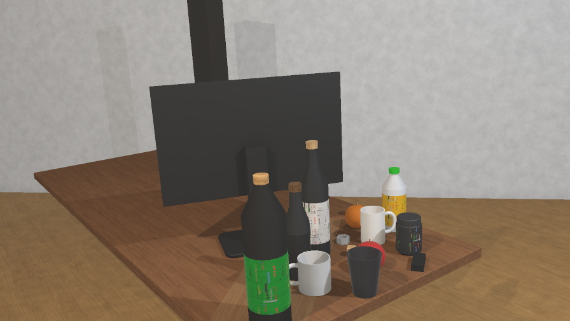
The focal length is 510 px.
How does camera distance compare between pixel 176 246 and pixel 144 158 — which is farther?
pixel 144 158

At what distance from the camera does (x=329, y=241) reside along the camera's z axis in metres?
1.336

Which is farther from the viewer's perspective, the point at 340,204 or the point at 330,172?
the point at 340,204

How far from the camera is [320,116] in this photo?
1418 millimetres

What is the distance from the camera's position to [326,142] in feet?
4.723

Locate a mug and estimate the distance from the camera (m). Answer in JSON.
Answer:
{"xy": [375, 223], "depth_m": 1.370}

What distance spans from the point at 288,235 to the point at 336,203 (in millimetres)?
565

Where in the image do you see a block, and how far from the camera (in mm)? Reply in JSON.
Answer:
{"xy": [418, 262], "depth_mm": 1240}

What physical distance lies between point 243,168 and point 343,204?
1.545 ft

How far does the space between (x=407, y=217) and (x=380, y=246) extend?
12.8 centimetres

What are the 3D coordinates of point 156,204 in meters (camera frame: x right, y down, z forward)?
(-0.456, 0.155, 1.828)

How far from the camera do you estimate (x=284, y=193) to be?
6.115 ft

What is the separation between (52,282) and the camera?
2623 mm

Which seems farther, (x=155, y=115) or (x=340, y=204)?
(x=340, y=204)

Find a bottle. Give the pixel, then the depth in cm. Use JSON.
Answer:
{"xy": [266, 254], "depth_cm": 97.0}

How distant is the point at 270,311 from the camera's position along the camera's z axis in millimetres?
1000

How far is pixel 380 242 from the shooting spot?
1.387 meters

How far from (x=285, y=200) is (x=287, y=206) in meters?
0.068

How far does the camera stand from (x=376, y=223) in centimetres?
137.0

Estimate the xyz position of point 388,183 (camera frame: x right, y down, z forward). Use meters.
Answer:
(0.293, 0.064, 1.454)
